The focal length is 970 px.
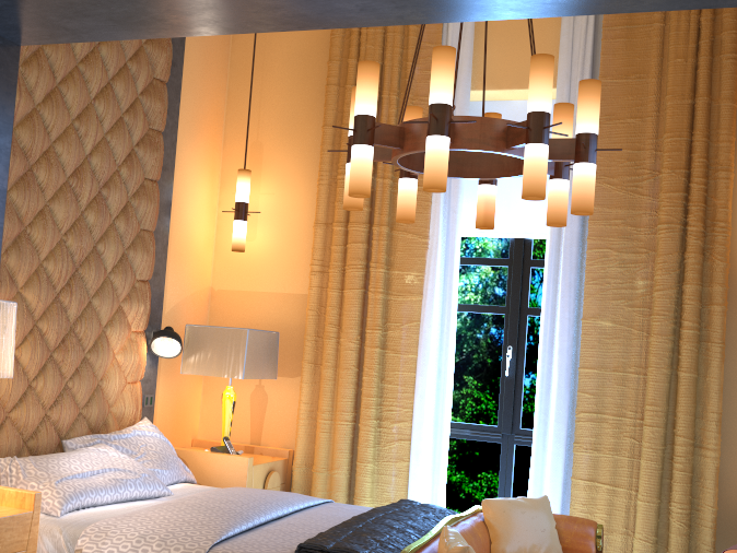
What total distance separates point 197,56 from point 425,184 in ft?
10.1

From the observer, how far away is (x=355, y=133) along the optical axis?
3826mm

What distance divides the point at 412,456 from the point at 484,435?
1.80 feet

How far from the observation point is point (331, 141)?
6.12 meters

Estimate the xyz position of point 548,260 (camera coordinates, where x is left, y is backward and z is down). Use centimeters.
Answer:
(-104, -572, -9)

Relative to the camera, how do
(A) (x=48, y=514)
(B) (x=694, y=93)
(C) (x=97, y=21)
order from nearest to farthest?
1. (C) (x=97, y=21)
2. (A) (x=48, y=514)
3. (B) (x=694, y=93)

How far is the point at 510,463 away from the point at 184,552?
281 centimetres

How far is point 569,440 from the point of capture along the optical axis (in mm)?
5604

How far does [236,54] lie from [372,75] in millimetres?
2989

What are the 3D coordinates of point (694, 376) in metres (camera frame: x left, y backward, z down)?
(-1.75, -5.32, 0.54)

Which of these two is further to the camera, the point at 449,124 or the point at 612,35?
the point at 612,35

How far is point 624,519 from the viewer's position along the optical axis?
17.7 ft

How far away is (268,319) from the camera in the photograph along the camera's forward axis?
633 centimetres

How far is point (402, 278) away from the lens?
5.91m

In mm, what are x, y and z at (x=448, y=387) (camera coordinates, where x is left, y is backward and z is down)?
(-480, -5841, 666)

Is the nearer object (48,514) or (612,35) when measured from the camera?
(48,514)

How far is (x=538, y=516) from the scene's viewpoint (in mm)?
4679

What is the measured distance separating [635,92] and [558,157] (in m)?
1.92

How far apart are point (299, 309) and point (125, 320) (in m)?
1.32

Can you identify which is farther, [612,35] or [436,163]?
[612,35]

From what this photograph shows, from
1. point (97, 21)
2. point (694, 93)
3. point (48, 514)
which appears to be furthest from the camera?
point (694, 93)

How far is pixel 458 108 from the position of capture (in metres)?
5.96

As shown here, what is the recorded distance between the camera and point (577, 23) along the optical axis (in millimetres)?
5808
